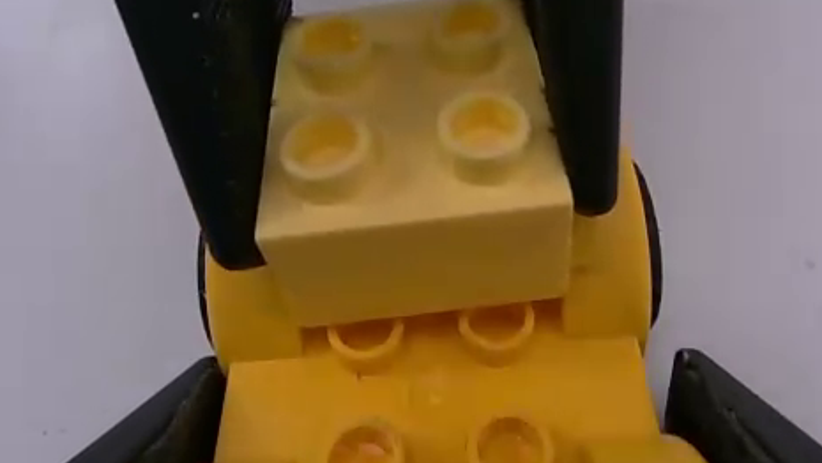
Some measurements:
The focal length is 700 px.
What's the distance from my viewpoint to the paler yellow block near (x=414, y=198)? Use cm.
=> 7.1 centimetres
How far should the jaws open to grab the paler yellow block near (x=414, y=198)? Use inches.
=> 1.2 inches
